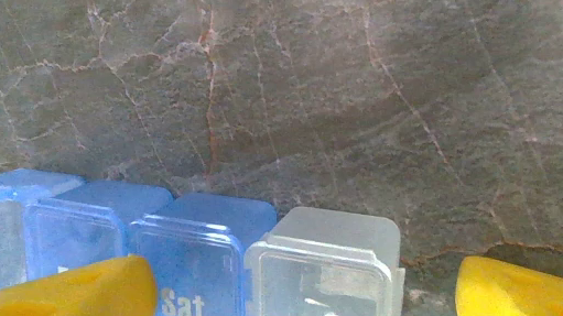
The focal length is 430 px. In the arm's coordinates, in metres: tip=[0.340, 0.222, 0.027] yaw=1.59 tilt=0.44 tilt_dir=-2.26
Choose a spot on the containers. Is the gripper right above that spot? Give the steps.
Containers: pixel (194, 284)
Where the gripper would land: (304, 277)
Error right in the picture: about -0.019 m
Error up in the picture: about 0.001 m
Picture right, in the arm's axes = (cos(yaw), sin(yaw)) = (cos(1.59), sin(1.59)) = (-0.019, 1.000)
Picture up, in the arm's axes = (-sin(yaw), cos(yaw)) = (-1.000, -0.019)
Move = error right * picture right + error up * picture up = -0.019 * (-0.019, 1.000) + 0.001 * (-1.000, -0.019) = (-0.001, -0.019) m
Target = tip + move = (0.340, 0.222) + (-0.001, -0.019) = (0.339, 0.203) m
Length of the move = sqrt((-0.001)^2 + (-0.019)^2) = 0.019 m
Lined up (within 0.02 m)? 0.019 < 0.02, so yes
